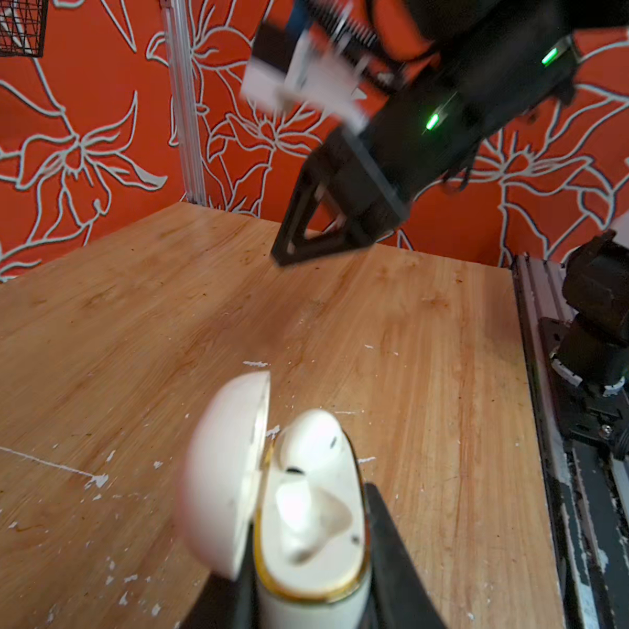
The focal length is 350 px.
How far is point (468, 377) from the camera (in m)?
0.396
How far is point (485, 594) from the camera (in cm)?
23.4
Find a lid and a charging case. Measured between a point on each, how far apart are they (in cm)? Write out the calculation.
Lid: pixel (218, 479), depth ~ 6.7 cm
Charging case: pixel (302, 507), depth ~ 6.9 cm
Gap in the image plane ~ 1.7 cm
Depth gap = 6.9 - 6.7 = 0.2 cm
Distance = sqrt(gap in the image plane**2 + depth gap**2) = sqrt(1.7**2 + 0.2**2) = 1.7 cm
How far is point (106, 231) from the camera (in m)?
0.684
